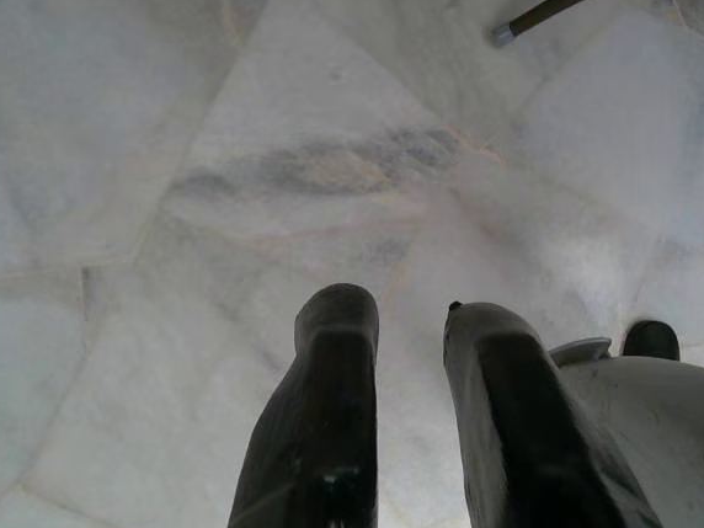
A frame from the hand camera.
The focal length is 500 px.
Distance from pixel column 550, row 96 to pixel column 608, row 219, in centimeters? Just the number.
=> 18
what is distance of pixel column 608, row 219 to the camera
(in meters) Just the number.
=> 0.64
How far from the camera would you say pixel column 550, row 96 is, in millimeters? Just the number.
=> 650
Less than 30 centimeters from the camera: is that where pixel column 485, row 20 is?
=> no
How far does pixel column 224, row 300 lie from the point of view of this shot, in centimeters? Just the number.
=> 67
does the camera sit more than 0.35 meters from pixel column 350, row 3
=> yes
